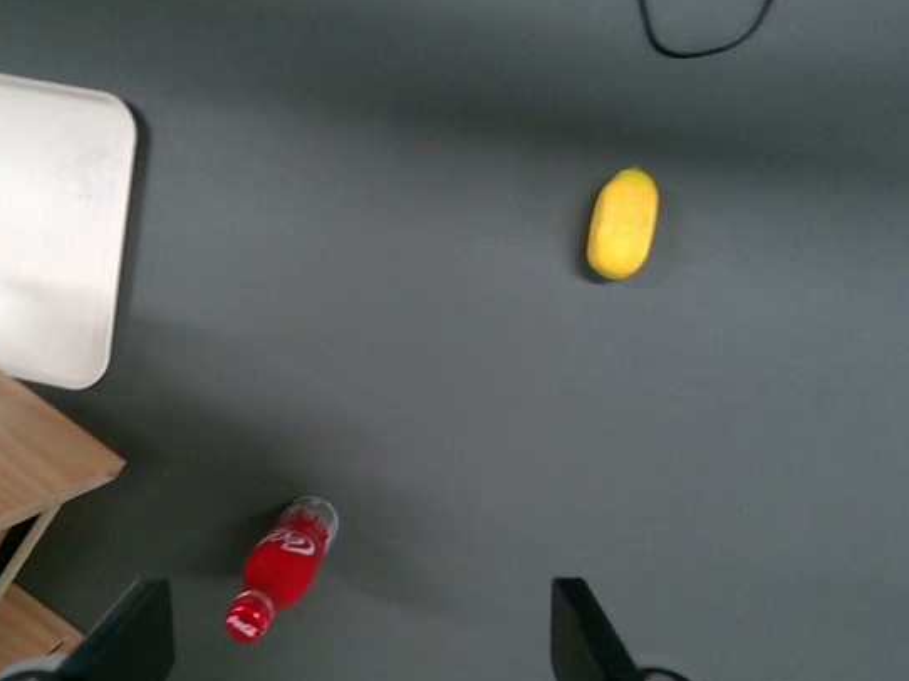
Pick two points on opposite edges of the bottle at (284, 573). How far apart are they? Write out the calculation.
Actual span ≈ 5.1 cm
Edge pixels: (253, 549), (307, 590)
Span in pixels = sqrt((307 - 253)^2 + (590 - 549)^2) = 68 px
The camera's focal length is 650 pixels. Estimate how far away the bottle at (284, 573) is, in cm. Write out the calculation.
Depth = focal length * actual span / span in pixels = 650 * 5.1 / 68 = 48.7 cm
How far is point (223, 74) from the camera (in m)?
0.56
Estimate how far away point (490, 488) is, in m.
0.59
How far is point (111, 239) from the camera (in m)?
0.59
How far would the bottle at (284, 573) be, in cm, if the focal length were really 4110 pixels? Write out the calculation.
Depth = focal length * actual span / span in pixels = 4110 * 5.1 / 68 = 308.2 cm
